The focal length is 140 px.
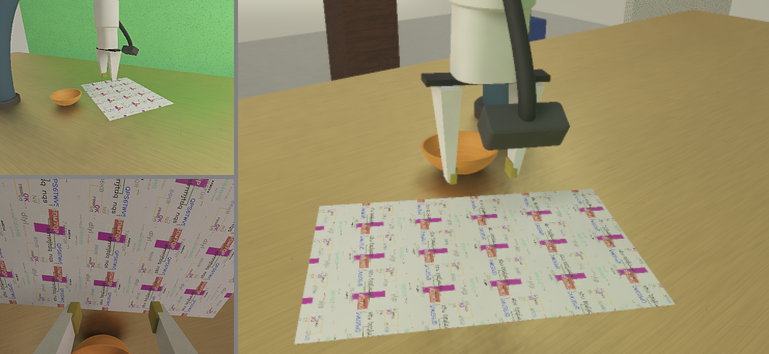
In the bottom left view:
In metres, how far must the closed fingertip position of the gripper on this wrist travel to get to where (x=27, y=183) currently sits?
0.118

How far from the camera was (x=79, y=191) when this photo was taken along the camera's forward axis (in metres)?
0.111

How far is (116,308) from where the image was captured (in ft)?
0.608

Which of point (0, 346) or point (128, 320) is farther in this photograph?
point (0, 346)

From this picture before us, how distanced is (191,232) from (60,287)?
0.502 feet

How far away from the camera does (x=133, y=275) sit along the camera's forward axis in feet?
0.517

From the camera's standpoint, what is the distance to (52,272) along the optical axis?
0.151 metres

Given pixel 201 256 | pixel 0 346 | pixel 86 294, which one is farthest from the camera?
pixel 0 346

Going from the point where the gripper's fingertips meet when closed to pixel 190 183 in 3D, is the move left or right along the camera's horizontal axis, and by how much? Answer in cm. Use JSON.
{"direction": "right", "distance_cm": 6.1}

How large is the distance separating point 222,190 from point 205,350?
0.883 ft

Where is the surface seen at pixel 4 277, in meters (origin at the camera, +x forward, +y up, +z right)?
(0.151, -0.012, -0.123)

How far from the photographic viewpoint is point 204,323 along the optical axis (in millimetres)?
212

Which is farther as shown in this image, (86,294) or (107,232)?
(86,294)

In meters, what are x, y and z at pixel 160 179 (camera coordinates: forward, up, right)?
(0.109, 0.069, 0.034)

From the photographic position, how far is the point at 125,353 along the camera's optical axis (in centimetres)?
21.7

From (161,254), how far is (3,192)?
14.8cm

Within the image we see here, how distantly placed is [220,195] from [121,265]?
0.352ft

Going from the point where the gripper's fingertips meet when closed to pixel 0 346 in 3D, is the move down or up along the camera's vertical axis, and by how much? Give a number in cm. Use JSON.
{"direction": "down", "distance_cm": 9.5}

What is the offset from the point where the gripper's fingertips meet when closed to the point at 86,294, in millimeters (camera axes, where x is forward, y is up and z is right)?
(63, -2, -37)

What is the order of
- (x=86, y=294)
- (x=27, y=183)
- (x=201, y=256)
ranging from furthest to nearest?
(x=86, y=294), (x=201, y=256), (x=27, y=183)

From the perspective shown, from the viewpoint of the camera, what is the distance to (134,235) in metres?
0.133

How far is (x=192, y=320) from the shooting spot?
207 mm

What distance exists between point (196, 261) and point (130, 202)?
0.316 ft

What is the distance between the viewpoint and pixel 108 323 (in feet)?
0.661

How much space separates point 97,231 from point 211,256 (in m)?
0.124

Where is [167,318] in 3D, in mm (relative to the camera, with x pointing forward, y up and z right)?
(88, -33, 32)
